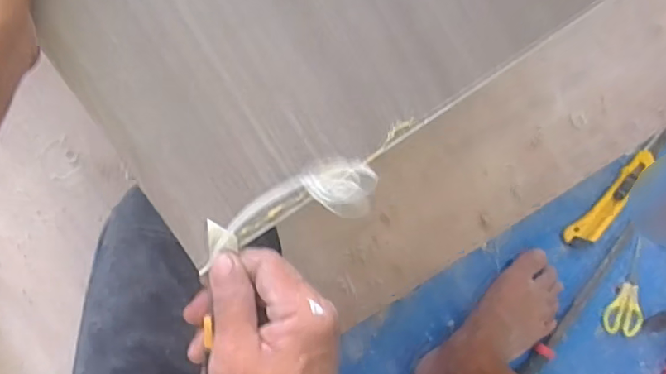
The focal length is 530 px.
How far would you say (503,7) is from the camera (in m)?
0.311

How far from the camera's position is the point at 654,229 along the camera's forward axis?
0.687 m

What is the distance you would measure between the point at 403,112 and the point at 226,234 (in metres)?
0.123

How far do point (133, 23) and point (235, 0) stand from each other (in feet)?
0.184

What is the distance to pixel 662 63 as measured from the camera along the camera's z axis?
63.6 cm

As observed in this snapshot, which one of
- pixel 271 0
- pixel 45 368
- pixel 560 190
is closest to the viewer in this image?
pixel 271 0

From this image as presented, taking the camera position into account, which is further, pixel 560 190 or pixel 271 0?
pixel 560 190

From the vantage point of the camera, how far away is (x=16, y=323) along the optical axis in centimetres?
53.5

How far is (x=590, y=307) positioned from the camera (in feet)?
2.263

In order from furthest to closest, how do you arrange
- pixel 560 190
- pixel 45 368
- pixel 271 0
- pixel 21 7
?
pixel 560 190 → pixel 45 368 → pixel 271 0 → pixel 21 7

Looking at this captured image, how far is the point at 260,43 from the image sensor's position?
0.291 metres

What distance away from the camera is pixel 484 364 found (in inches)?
22.22

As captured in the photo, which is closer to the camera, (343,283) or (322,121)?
(322,121)

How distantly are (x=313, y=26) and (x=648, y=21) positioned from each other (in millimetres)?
501

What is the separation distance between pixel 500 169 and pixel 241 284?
1.355 ft

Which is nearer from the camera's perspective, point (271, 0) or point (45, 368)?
point (271, 0)

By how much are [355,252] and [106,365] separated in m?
0.298

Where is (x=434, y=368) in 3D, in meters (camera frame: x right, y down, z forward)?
(0.116, 0.212, 0.618)

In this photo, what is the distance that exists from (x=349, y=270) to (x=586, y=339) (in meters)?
0.328

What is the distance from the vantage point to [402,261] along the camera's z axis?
0.607 meters

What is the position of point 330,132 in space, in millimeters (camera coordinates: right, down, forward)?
(-2, -31, 302)

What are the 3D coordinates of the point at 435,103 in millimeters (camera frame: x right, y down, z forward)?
(58, -47, 310)

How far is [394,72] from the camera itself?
0.305 meters
